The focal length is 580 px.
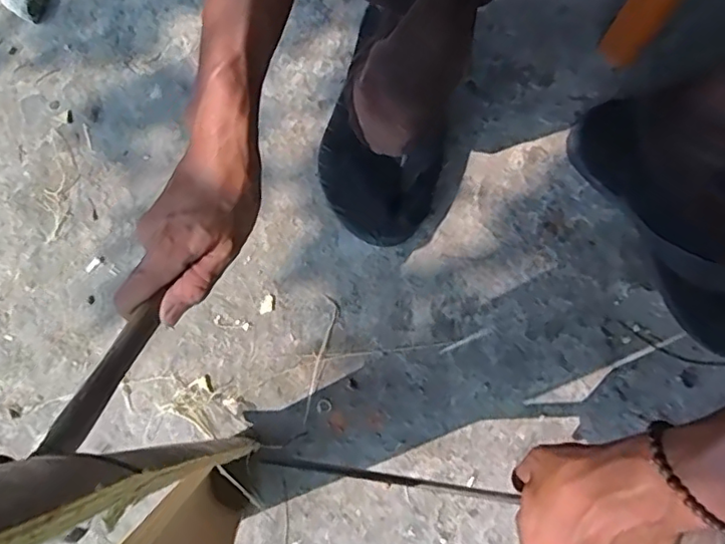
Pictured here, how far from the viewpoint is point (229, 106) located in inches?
14.33

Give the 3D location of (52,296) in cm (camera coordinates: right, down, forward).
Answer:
(-32.6, 2.5, 58.3)

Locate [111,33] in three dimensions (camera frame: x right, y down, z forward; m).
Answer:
(-0.297, -0.282, 0.632)

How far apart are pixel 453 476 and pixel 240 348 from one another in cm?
24.0

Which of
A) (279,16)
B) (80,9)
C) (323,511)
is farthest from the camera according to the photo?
(80,9)

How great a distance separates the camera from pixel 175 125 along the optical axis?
61.5 centimetres

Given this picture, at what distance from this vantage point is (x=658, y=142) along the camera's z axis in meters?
0.523

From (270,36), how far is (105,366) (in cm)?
24.2

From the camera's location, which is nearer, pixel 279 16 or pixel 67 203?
pixel 279 16

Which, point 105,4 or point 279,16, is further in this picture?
point 105,4

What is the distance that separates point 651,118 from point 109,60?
568mm

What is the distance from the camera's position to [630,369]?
62.5cm

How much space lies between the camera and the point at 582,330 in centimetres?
62.2

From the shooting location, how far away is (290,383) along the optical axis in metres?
0.590

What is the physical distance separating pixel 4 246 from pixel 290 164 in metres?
0.318

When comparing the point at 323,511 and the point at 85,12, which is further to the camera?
the point at 85,12

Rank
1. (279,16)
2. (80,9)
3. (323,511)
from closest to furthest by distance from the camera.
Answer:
(279,16), (323,511), (80,9)

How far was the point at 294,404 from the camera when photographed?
23.12 inches

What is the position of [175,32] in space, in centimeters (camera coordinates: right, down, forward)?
(-22.1, -28.2, 63.7)

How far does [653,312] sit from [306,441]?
1.233ft

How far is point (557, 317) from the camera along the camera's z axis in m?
0.622

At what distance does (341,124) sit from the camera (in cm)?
61.2

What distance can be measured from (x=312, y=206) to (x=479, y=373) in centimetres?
24.0
